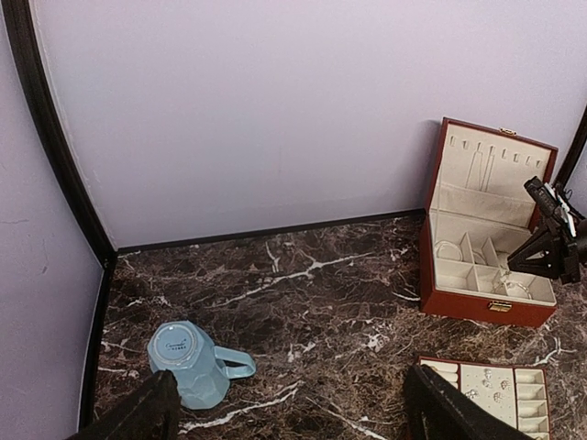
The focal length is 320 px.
> How far from the camera would you say the point at 533,69 is?
About 45.6 centimeters.
> How far from the camera would you say the point at 174,140 is?
About 45.2 centimeters.
> How far from the camera would you say the point at 259,216 is?
About 58.0 centimeters.
> How far from the camera would you say the point at 277,60 is?
About 40.3 centimeters.
> How far from the camera would you say the point at 369,27 is?
About 38.7 centimeters.
> How far from the camera would you say the point at 347,295 is?
About 46.7 centimeters.
